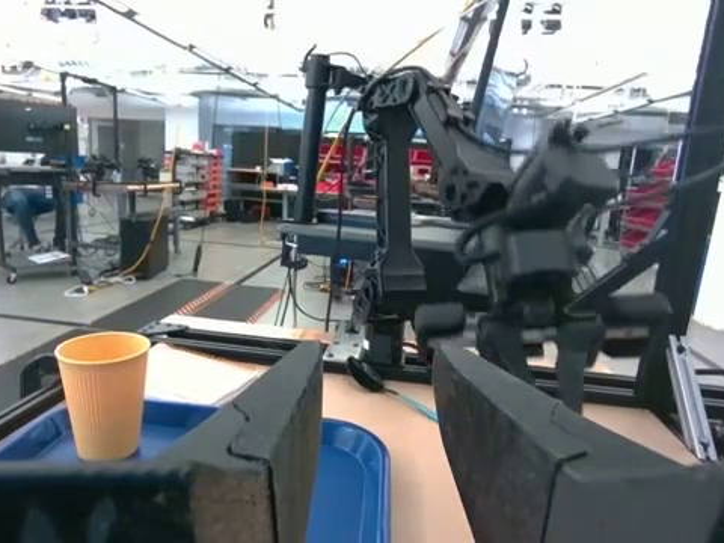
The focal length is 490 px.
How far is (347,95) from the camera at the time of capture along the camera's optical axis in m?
1.114

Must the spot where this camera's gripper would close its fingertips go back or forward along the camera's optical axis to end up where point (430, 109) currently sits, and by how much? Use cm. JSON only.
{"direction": "forward", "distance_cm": 47.6}

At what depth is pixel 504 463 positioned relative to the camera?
0.072 metres

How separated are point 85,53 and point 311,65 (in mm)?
4794

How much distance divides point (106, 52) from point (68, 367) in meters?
5.394

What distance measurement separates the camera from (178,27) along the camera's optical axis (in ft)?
15.263

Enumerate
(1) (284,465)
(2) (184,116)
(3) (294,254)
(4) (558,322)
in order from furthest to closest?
1. (2) (184,116)
2. (3) (294,254)
3. (4) (558,322)
4. (1) (284,465)

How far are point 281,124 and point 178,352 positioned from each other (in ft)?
16.076

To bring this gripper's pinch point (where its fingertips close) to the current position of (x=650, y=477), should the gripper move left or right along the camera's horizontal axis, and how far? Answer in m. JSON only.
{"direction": "right", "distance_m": 0.022}

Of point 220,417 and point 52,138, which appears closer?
point 220,417

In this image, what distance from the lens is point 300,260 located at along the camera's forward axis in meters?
1.178

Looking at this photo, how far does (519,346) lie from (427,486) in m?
0.198

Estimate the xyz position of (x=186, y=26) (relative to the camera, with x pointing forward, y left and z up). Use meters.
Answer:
(4.661, 1.718, 2.393)

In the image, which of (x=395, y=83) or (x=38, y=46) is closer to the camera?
(x=395, y=83)

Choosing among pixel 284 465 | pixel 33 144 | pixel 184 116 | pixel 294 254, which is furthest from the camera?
pixel 184 116

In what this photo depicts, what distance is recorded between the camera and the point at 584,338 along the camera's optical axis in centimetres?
39.4

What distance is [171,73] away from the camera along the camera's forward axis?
4.957 metres

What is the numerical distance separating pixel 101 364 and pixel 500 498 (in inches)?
17.97

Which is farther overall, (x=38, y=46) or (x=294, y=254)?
(x=38, y=46)

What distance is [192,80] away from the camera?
5022 mm

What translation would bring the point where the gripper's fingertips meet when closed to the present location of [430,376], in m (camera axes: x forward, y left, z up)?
(0.618, -0.096, -0.135)

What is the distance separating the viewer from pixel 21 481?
3.4 centimetres

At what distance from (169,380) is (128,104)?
16.932 ft

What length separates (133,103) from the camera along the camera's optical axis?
4.963 metres

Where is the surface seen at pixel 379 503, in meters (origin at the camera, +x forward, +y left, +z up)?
(0.436, -0.015, -0.208)

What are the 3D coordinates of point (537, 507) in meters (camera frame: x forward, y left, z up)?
(0.063, -0.022, -0.030)

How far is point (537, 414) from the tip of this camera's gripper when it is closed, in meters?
0.044
